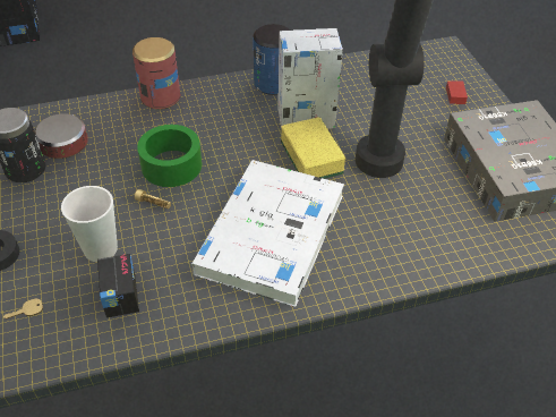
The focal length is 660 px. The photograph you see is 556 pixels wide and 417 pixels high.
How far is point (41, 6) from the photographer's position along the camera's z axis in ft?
8.699

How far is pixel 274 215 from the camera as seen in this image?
1.007 m

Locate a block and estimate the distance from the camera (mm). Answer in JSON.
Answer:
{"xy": [456, 92], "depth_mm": 1240}

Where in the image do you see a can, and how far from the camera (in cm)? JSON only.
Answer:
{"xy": [266, 58], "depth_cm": 119.3}

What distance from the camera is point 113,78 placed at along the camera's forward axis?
2.332 m

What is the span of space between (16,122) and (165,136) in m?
0.237

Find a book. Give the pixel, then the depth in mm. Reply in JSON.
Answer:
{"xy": [270, 232], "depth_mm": 984}

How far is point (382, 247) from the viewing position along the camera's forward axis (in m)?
1.003

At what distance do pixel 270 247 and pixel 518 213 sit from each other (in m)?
0.399

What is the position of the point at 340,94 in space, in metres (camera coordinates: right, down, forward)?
(0.118, -0.216, 1.257)

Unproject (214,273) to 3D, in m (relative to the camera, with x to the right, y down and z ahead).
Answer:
(-0.091, 0.093, 0.945)

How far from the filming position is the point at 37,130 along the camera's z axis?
3.687ft

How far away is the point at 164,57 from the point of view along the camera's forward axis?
1147mm

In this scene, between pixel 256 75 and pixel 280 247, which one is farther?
pixel 256 75

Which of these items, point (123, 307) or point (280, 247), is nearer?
point (123, 307)

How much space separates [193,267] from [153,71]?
395 mm

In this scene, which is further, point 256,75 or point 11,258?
point 256,75

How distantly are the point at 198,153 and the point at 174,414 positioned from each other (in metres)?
0.693

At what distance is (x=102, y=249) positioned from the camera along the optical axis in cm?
95.7

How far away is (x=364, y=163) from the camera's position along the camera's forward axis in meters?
1.095
